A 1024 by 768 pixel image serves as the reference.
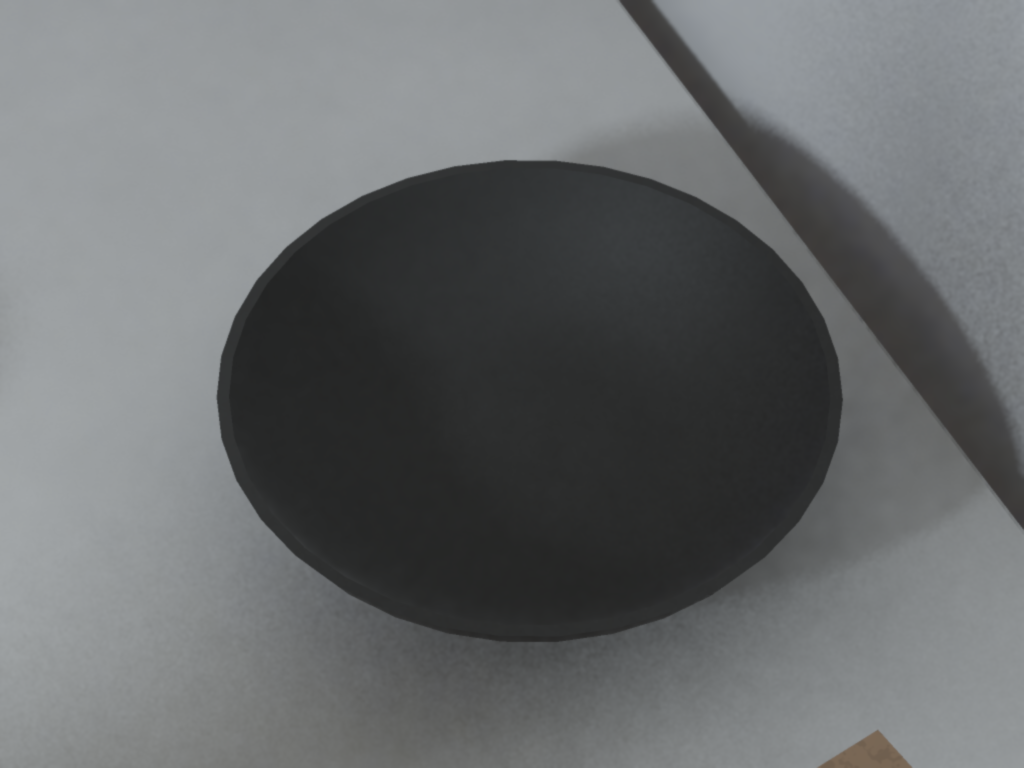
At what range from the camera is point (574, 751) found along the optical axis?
0.538 metres

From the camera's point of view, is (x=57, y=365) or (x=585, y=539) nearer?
(x=585, y=539)

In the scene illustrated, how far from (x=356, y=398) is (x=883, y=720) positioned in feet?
0.512

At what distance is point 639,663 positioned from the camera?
1.818 feet

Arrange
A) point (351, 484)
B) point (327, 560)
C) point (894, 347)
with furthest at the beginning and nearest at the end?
point (894, 347)
point (351, 484)
point (327, 560)

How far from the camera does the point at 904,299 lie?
2.063 ft

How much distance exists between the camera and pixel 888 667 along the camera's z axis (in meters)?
0.553

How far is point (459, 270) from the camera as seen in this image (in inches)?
24.22

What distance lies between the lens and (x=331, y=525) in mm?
563

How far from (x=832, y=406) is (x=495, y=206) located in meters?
0.111

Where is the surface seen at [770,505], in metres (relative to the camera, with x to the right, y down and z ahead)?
(0.062, 0.029, 0.557)

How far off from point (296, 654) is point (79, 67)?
0.725 ft

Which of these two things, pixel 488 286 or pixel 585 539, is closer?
pixel 585 539

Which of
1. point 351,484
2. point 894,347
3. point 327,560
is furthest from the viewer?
point 894,347

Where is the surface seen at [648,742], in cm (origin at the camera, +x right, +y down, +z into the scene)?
(3.2, 8.3, 54.0)

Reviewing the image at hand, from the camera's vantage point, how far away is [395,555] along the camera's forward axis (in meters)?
0.566

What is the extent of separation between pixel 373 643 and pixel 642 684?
0.065 m

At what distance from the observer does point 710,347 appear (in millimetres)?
600

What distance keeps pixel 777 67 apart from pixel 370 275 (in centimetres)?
13.5

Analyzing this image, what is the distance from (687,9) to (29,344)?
0.728ft

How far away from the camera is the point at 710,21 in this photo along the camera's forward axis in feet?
2.250

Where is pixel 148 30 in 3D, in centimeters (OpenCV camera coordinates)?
(-10.9, -10.6, 70.1)
